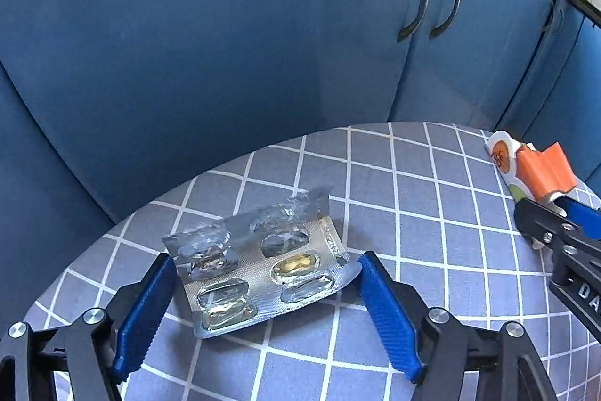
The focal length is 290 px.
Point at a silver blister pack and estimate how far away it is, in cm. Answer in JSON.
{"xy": [257, 265], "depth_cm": 11.6}
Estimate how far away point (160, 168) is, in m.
0.238
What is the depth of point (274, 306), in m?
0.110
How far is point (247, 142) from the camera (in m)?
0.265
